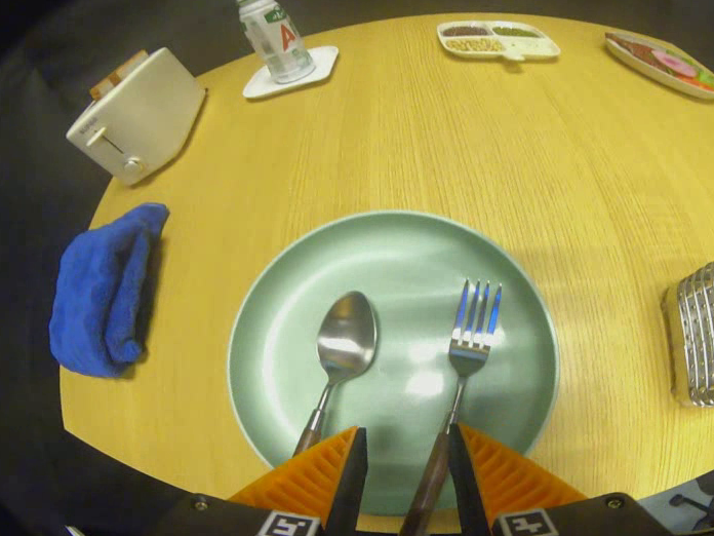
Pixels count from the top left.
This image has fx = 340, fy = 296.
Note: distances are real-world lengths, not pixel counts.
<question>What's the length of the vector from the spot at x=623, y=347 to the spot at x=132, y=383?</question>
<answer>39.1 centimeters</answer>
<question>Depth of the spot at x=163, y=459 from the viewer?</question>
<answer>21.5 centimeters</answer>
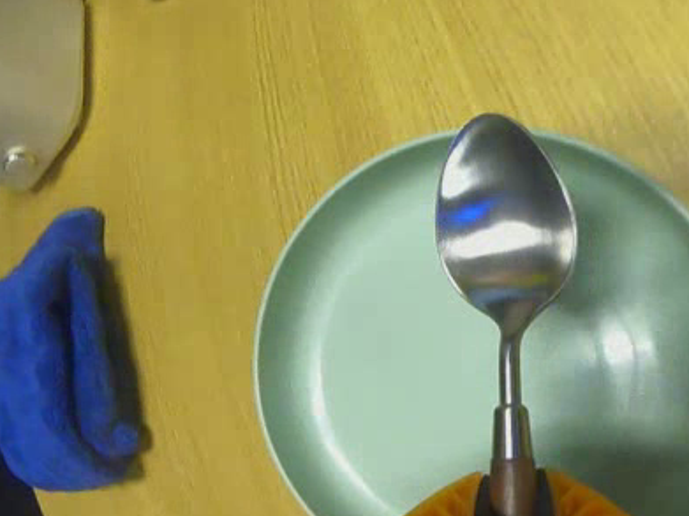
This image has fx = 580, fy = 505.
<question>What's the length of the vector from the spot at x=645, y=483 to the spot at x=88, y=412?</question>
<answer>29.0 centimeters</answer>
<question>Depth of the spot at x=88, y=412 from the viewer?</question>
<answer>30.5 centimeters</answer>
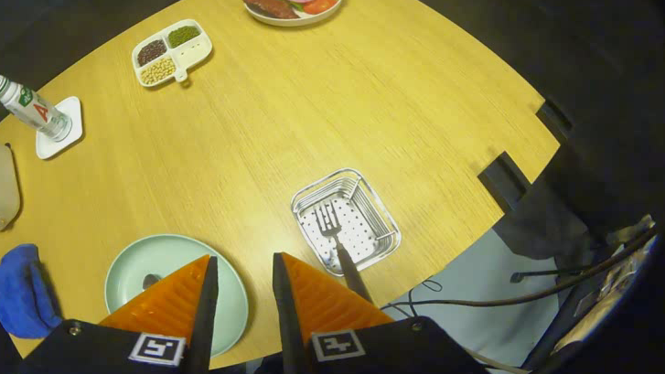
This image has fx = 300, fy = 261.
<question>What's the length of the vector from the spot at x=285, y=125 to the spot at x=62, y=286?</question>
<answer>46.5 centimeters</answer>
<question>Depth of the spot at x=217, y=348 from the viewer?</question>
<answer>29.6 centimeters</answer>
